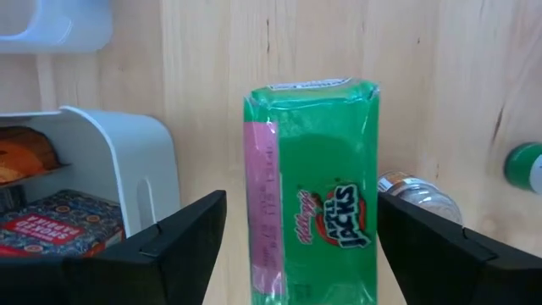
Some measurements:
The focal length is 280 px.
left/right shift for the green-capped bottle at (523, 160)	6.2 in right
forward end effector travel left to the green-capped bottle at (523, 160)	2.9 in
